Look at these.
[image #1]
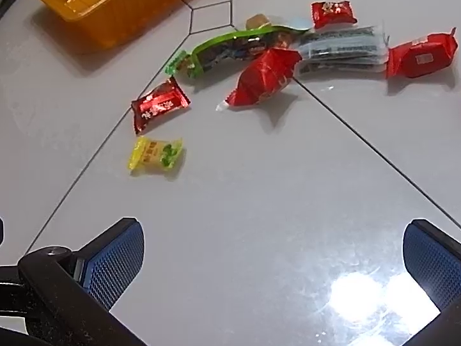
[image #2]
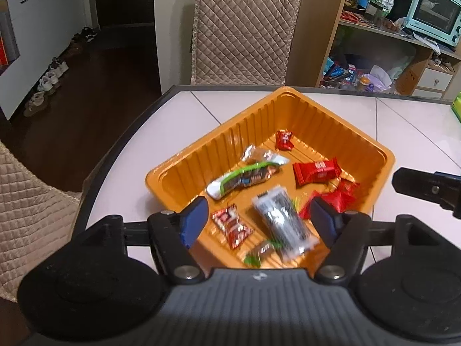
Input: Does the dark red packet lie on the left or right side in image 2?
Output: Right.
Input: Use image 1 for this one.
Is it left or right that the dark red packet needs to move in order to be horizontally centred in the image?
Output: Right.
